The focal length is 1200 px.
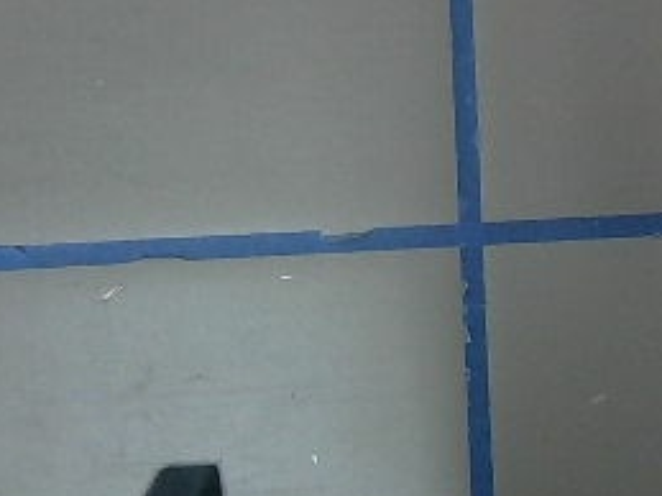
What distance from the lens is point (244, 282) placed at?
0.52 metres

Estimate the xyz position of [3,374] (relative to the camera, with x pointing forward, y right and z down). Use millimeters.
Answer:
(527, -135, 53)

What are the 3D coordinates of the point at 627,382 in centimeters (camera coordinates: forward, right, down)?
(50.5, 12.7, 5.8)

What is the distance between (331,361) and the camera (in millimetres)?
515

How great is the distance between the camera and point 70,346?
1.719ft

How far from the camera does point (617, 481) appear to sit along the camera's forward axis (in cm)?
50.7

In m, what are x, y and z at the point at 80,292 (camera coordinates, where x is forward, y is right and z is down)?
(0.523, -0.104, 0.018)

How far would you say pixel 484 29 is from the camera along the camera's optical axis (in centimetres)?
50.3

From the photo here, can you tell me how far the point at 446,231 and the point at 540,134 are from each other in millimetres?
58

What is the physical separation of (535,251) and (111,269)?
179 mm

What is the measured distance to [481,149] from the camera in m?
0.51

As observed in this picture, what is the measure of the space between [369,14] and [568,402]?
0.612ft

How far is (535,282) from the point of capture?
1.660 ft

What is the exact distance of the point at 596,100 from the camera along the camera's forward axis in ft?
1.64

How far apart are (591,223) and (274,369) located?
0.486 ft

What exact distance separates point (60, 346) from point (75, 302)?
1.9cm

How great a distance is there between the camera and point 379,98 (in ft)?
1.67
